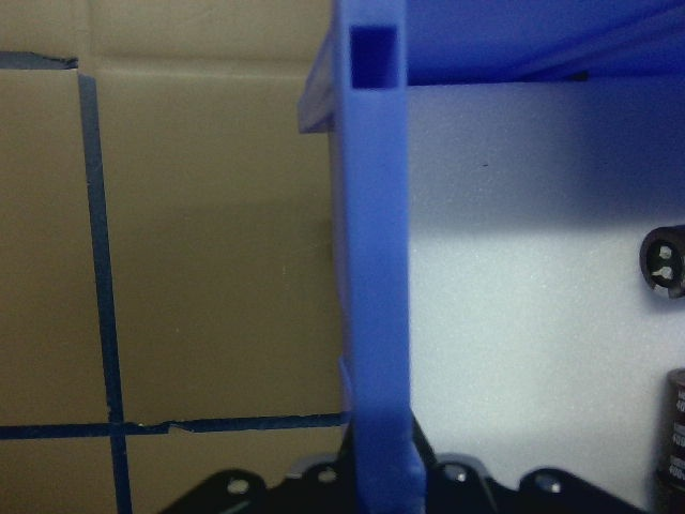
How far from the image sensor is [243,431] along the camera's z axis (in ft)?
1.140

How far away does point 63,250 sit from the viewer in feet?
1.028

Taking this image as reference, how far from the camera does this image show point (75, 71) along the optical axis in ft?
0.973

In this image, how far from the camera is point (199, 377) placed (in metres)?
0.337

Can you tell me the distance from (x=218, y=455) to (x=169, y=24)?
28.6 centimetres

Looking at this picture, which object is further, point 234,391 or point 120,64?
point 234,391

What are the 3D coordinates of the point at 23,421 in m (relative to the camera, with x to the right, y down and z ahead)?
(-0.217, 0.111, 0.330)

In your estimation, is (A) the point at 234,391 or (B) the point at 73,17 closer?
(B) the point at 73,17

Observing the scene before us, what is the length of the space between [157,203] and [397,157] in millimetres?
254

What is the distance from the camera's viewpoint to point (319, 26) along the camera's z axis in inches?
12.10

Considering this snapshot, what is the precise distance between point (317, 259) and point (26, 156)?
19.0 cm

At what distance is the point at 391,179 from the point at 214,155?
9.45 inches

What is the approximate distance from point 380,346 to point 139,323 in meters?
0.266

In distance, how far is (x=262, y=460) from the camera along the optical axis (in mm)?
353

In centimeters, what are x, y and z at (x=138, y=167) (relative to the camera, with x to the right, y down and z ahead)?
(-13.0, -5.6, 31.0)

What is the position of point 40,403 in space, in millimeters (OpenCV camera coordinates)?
(-205, 98, 329)

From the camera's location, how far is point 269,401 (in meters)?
0.346

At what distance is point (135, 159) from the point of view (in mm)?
309

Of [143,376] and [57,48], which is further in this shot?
[143,376]

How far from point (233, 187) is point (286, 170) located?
0.116ft

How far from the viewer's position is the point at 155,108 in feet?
1.002
